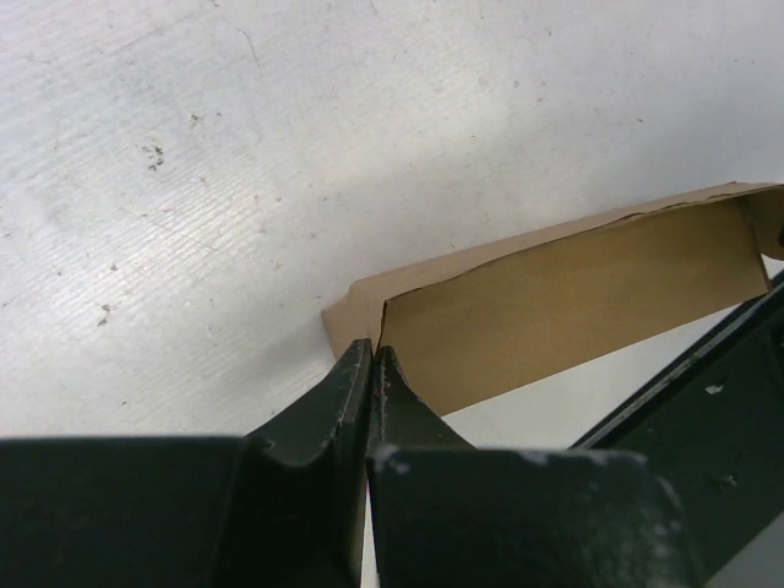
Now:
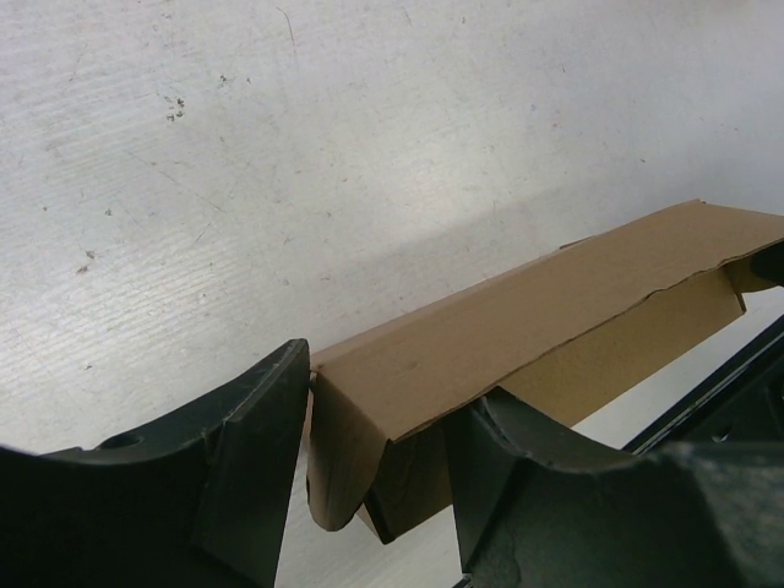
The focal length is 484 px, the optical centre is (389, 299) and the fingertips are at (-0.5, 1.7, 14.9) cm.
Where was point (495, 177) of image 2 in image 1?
[477, 168]
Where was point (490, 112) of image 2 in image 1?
[470, 98]
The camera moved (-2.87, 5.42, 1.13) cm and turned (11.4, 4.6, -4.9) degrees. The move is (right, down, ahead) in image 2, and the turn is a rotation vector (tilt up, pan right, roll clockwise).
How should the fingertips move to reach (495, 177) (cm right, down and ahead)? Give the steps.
Same point in image 1: (477, 168)
Lens distortion: small
Without the rotation = (477, 168) rotated by (-11.4, -4.6, 4.9) degrees = (442, 274)
Disparity in y = 274 − 177 = 97 px
Pixels from centre = 274 − 299 = -25 px
Depth = (focal length × move down − pixels from centre × move ahead) / disparity = (484 × 5.42 − (-25) × 1.13) / 97 = (2623.28 − (-28.25)) / 97 = 2651.53 / 97 = 27.3 cm
Right of the camera = (x − centre x) × depth / focal length = (495 − 389) × 27.3 / 484 = 6.0 cm
Down from the camera = (y − centre y) × depth / focal length = (177 − 299) × 27.3 / 484 = -6.9 cm
From the fingertips = (right, down, depth) − fingertips = (6.0, -6.9, 27.3) − (-0.5, 1.7, 14.9) = (6.5, -8.6, 12.4) cm
Between the fingers? no
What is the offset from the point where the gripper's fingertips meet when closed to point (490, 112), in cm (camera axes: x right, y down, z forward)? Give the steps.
Same point in image 1: (470, 98)
Lens distortion: small
Without the rotation = (470, 98) rotated by (-11.4, -4.6, 4.9) degrees = (439, 210)
Disparity in y = 210 − 112 = 98 px
Pixels from centre = 210 − 299 = -89 px
Depth = (focal length × move down − pixels from centre × move ahead) / disparity = (484 × 5.42 − (-89) × 1.13) / 98 = (2623.28 − (-100.57)) / 98 = 2723.85 / 98 = 27.8 cm
Right of the camera = (x − centre x) × depth / focal length = (490 − 389) × 27.8 / 484 = 5.8 cm
Down from the camera = (y − centre y) × depth / focal length = (112 − 299) × 27.8 / 484 = -10.7 cm
From the fingertips = (right, down, depth) − fingertips = (5.8, -10.7, 27.8) − (-0.5, 1.7, 14.9) = (6.3, -12.4, 12.9) cm
Between the fingers? no
